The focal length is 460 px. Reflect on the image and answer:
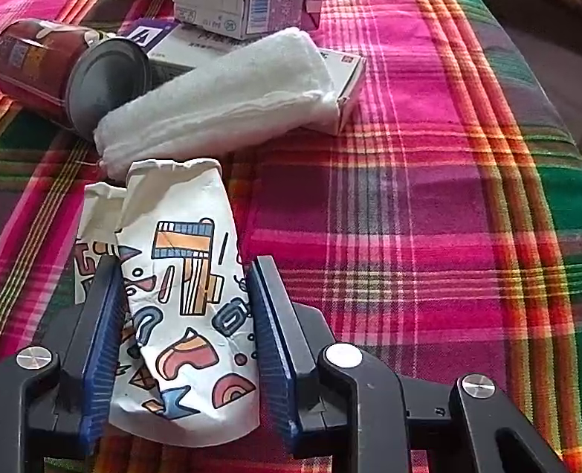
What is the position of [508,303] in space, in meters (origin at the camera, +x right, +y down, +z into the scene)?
(0.079, 0.026, 0.151)

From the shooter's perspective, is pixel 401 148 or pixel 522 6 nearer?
pixel 401 148

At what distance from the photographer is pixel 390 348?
0.476 feet

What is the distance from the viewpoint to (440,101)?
0.21 metres

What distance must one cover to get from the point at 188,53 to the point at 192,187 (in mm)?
111

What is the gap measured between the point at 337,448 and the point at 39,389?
5.4 centimetres

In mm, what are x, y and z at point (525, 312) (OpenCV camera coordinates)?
(85, 30, 148)

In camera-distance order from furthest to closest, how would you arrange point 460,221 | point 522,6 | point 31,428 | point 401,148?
point 522,6, point 401,148, point 460,221, point 31,428

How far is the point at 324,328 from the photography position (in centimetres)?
9.7

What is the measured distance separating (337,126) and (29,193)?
0.465ft

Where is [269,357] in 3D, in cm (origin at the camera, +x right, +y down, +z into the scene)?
(-0.4, 2.6, 9.7)

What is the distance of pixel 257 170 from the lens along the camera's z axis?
189 millimetres

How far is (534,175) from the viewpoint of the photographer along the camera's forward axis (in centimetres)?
18.2

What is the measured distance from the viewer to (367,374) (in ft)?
0.27

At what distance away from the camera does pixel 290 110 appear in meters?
0.16

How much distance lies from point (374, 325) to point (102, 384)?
3.65 inches

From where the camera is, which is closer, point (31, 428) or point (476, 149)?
point (31, 428)

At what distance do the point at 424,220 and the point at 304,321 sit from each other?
0.09 meters

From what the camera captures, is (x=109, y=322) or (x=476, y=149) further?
(x=476, y=149)

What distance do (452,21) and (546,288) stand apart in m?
0.18

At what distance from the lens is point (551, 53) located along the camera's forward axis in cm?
39.8

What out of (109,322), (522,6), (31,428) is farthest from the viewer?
(522,6)

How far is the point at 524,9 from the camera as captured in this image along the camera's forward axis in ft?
1.24
